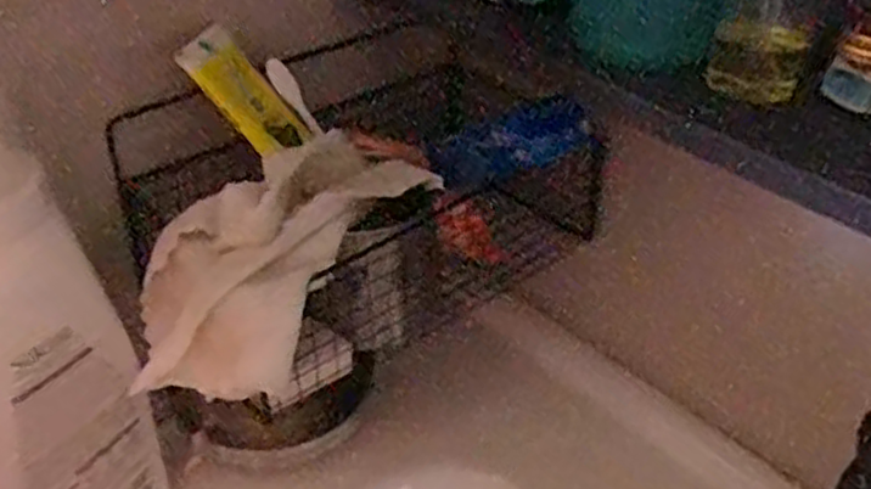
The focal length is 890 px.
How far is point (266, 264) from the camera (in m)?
0.449
